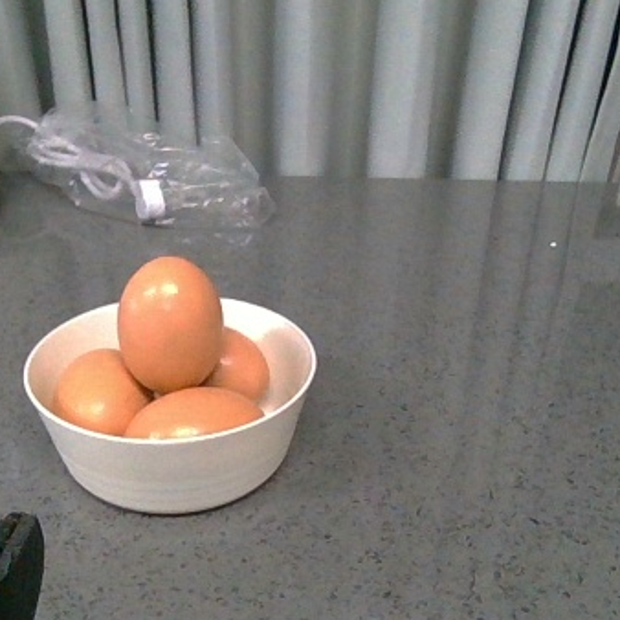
Would you say the smooth orange-brown egg at pixel (169,321) is left or right of the gripper?
Left.
side-to-side offset of the round white bowl at pixel (171,472) from fingertips
Left by 4.3 centimeters.
Robot self-check: advance 10 centimeters in gripper direction; still short of the smooth orange-brown egg at pixel (169,321)?
Yep.
